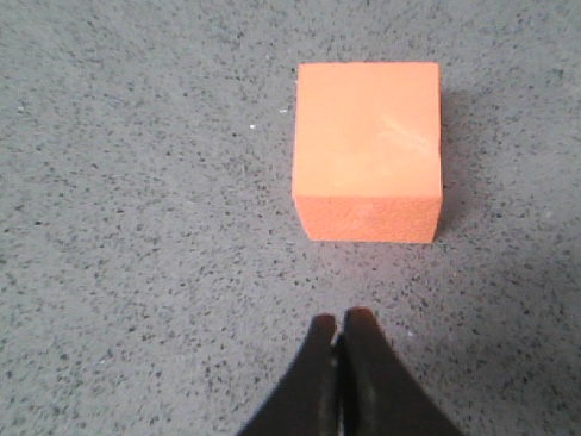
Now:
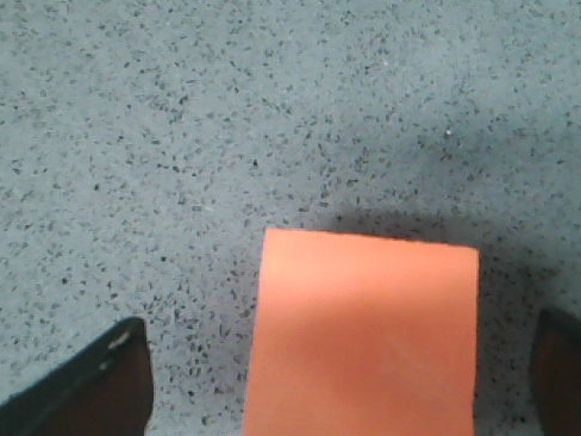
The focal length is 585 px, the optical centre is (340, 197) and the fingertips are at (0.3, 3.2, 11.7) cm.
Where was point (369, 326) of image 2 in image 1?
[370, 111]
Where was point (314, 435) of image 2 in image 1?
[338, 172]
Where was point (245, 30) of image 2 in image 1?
out of view
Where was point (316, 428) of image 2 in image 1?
[339, 169]
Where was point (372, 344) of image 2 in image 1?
[372, 121]
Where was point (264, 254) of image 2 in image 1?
[299, 79]
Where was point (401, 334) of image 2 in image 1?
[391, 114]
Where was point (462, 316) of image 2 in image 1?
[430, 100]
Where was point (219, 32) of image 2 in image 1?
out of view
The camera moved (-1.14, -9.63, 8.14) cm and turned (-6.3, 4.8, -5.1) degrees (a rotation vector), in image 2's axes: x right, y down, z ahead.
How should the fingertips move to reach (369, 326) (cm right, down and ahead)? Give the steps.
In image 1: (370, 111)
Lens distortion: small
With the camera's turn undone = (370, 111) rotated by (6.3, -4.8, 5.1) degrees = (332, 45)
Disparity in y = 45 - 326 = -281 px
Pixels from centre = 45 - 197 = -152 px
Depth = (focal length * move down - pixels from centre * move ahead) / disparity = (585 * (-9.63) - (-152) * 8.14) / (-281) = (-5633.55 - (-1237.28)) / (-281) = -4396.27 / (-281) = 15.6 cm
Right of the camera = (x - centre x) * depth / focal length = (369 - 340) * 15.6 / 585 = 0.8 cm
Down from the camera = (y - centre y) * depth / focal length = (326 - 197) * 15.6 / 585 = 3.4 cm
Offset = (right, down, depth) - fingertips = (0.8, 3.4, 15.6) - (0.3, 3.2, 11.7) = (0.5, 0.2, 3.9) cm
Between the fingers? no
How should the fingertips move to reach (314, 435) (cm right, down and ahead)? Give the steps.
In image 1: (338, 172)
Lens distortion: small
With the camera's turn undone = (338, 172) rotated by (6.3, -4.8, 5.1) degrees = (294, 105)
Disparity in y = 105 - 435 = -330 px
Pixels from centre = 105 - 197 = -92 px
Depth = (focal length * move down - pixels from centre * move ahead) / disparity = (585 * (-9.63) - (-92) * 8.14) / (-330) = (-5633.55 - (-748.88)) / (-330) = -4884.67 / (-330) = 14.8 cm
Right of the camera = (x - centre x) * depth / focal length = (314 - 340) * 14.8 / 585 = -0.7 cm
Down from the camera = (y - centre y) * depth / focal length = (435 - 197) * 14.8 / 585 = 6.0 cm
Offset = (right, down, depth) - fingertips = (-0.7, 6.0, 14.8) - (0.3, 3.2, 11.7) = (-1.0, 2.8, 3.1) cm
Between the fingers? no
